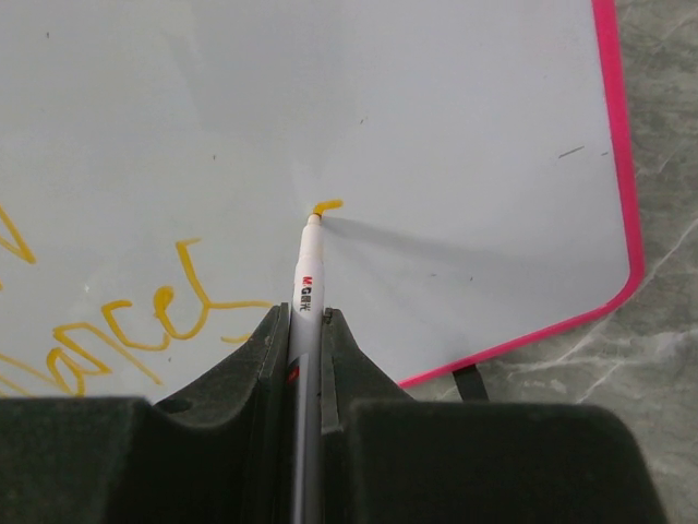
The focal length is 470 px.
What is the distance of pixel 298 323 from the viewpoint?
0.395 ft

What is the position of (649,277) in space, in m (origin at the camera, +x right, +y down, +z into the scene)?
(0.156, 0.008, 0.253)

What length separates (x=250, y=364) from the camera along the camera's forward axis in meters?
0.09

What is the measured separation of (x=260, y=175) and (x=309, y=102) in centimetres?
3.3

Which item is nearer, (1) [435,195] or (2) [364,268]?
(1) [435,195]

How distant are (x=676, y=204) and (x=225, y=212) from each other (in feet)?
0.75

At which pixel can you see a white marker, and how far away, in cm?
(307, 268), 15.3 cm

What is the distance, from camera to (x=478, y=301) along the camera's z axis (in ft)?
0.75

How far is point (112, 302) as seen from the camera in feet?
0.68

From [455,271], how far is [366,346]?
61 millimetres

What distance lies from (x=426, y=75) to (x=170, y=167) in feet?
0.31

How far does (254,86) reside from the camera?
5.89 inches

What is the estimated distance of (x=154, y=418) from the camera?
0.03 metres

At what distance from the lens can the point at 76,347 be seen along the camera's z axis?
22.2 centimetres

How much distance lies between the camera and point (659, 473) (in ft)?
0.80

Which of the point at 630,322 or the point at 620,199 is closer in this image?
the point at 620,199

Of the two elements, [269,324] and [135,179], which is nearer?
[269,324]

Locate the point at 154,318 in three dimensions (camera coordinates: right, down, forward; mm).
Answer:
(-91, 26, 216)
